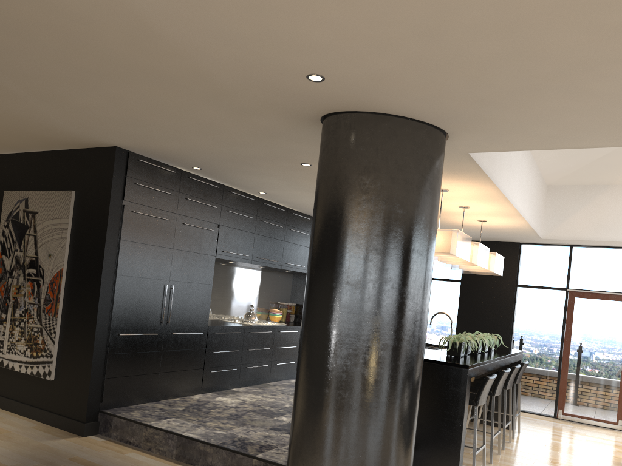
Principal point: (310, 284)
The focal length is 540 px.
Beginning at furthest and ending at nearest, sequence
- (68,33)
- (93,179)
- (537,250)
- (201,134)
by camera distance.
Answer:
(537,250), (93,179), (201,134), (68,33)

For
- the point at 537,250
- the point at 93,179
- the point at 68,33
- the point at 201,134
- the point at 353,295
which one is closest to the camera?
the point at 68,33

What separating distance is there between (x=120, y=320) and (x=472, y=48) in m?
4.06

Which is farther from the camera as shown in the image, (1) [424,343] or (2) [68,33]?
(1) [424,343]

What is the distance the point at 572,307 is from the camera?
27.3 ft

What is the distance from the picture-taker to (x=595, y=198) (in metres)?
7.80

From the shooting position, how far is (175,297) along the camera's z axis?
5837 millimetres

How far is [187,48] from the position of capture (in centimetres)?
276

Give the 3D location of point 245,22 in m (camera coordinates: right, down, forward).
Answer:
(-0.30, -1.19, 2.43)

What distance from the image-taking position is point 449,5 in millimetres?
2118

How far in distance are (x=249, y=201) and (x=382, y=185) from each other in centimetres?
367

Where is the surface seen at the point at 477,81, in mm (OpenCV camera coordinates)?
(864, -1059, 2790)

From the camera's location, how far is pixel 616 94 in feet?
9.11

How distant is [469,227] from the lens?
7.79m

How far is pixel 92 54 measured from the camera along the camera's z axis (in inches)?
117

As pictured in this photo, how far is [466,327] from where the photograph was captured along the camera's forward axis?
9.11 meters

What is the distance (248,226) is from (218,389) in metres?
2.09

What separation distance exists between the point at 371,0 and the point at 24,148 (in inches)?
185

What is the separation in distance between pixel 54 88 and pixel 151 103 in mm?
638

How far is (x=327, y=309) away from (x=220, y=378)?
11.7ft

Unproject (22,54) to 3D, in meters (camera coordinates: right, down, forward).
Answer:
(-1.66, -1.32, 3.08)

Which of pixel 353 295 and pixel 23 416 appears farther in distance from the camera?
pixel 23 416

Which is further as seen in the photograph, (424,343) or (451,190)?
(451,190)
